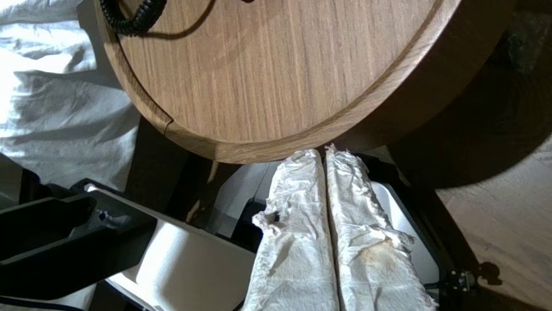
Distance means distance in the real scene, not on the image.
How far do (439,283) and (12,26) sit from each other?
2.373 ft

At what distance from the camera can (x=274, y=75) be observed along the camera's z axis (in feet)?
1.14

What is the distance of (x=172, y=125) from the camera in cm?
41.8

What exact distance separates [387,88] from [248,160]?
132 millimetres

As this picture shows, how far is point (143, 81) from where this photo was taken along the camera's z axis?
44.7cm

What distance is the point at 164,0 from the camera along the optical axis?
0.42 metres

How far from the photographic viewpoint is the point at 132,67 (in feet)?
1.50

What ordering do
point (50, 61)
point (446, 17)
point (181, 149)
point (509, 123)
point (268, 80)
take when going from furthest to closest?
point (181, 149)
point (509, 123)
point (50, 61)
point (268, 80)
point (446, 17)

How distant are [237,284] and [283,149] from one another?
18.2 cm

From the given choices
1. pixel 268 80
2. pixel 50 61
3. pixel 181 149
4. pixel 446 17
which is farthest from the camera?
pixel 181 149

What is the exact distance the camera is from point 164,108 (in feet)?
1.41

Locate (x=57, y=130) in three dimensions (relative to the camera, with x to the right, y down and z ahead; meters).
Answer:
(-0.381, -0.042, 0.755)

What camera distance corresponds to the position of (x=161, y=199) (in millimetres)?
1079

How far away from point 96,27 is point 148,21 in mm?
297

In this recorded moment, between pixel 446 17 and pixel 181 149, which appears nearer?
pixel 446 17

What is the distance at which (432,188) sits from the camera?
0.87 metres

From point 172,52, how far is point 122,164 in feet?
1.67

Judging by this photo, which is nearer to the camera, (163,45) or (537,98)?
(163,45)

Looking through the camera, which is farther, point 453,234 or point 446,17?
point 453,234

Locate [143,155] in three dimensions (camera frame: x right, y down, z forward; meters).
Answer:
(-0.288, 0.002, 0.936)

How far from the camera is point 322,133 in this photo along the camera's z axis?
1.055 feet

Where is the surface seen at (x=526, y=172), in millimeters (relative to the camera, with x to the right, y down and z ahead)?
(457, 31, 763)

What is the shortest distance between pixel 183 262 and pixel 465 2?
291 millimetres
